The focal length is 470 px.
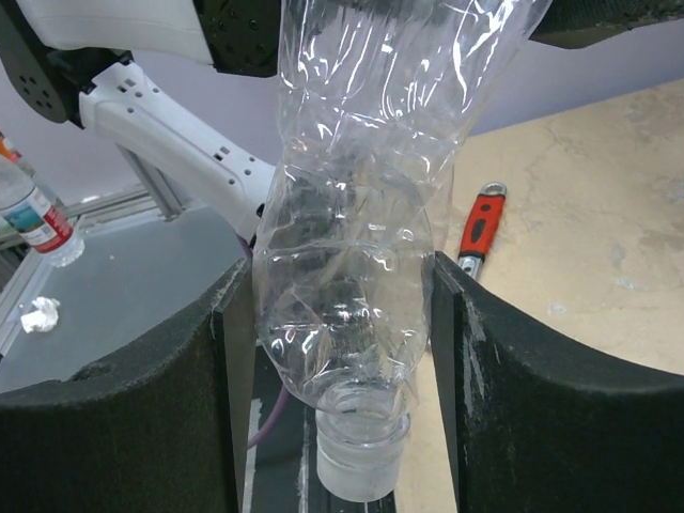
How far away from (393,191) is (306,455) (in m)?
0.338

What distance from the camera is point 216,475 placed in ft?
0.303

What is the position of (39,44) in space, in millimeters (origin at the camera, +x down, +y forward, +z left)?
(-174, 375, 249)

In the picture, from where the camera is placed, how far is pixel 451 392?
0.342ft

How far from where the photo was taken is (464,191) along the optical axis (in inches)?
25.78

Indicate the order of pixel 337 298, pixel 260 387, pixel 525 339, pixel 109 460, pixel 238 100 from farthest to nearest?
pixel 238 100 → pixel 260 387 → pixel 337 298 → pixel 525 339 → pixel 109 460

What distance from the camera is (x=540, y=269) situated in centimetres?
52.4

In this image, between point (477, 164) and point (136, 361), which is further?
point (477, 164)

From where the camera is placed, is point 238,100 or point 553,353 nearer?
point 553,353

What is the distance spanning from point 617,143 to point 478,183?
7.72 inches

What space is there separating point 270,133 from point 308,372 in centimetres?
62.1

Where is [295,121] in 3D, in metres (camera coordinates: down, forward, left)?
(-0.042, 0.144, 0.014)

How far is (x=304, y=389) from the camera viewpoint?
0.460 ft

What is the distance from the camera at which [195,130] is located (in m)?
0.436

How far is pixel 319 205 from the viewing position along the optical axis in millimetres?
140

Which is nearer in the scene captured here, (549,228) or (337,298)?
(337,298)

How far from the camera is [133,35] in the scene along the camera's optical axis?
335 millimetres

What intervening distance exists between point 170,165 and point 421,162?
0.350 metres

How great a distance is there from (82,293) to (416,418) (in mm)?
562

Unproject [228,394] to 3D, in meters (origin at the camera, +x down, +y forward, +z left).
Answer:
(0.031, 0.102, 0.025)

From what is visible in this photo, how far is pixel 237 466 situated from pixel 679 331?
1.520ft

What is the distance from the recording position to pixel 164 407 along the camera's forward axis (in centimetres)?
7.2

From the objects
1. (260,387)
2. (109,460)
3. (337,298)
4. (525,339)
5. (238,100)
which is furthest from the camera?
(238,100)
